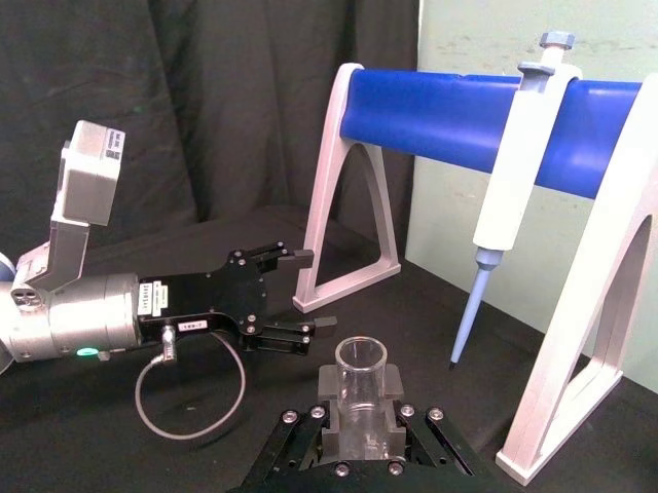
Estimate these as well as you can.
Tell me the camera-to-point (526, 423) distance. around 11.5 in
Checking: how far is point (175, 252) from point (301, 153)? around 12.5 in
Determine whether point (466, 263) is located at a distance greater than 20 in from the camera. yes
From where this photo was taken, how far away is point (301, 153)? around 32.0 in
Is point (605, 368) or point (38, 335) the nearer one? point (38, 335)
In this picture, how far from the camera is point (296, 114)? around 30.4 in
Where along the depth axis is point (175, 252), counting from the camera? around 25.9 in
